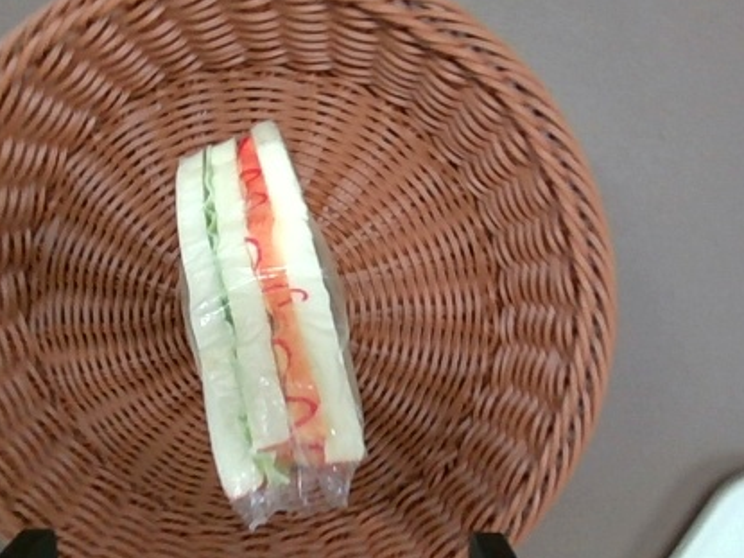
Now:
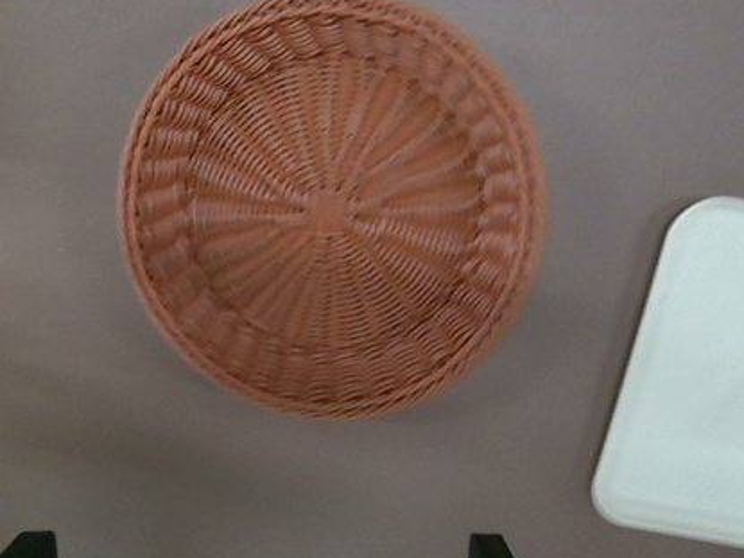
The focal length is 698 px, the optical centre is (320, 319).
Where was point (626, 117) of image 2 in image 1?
[714, 323]
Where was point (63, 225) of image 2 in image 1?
out of view
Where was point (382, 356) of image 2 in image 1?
[267, 549]
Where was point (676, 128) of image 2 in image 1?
out of view
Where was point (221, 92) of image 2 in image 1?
[159, 70]
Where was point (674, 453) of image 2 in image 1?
out of view
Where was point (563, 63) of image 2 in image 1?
[660, 220]
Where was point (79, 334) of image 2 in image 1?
out of view
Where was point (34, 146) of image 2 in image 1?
out of view
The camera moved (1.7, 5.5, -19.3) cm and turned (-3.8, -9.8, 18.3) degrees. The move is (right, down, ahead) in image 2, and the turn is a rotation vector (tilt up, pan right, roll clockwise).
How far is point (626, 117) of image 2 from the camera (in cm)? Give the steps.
Same point in image 1: (714, 323)
Lens distortion: small
Without the rotation = (714, 323) rotated by (3.8, 9.8, -18.3) degrees = (862, 114)
Disparity in x = 862 − 626 = 236 px
Pixels from centre = 862 − 320 = 542 px
Depth = (focal length × move right − pixels from centre × move ahead) / disparity = (698 × 1.7 − 542 × (-19.3)) / 236 = (1186.6 − (-10460.6)) / 236 = 11647.2 / 236 = 49.4 cm
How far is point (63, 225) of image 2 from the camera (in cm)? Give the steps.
Same point in image 1: out of view, so can't triangulate
Depth ≈ 55.6 cm
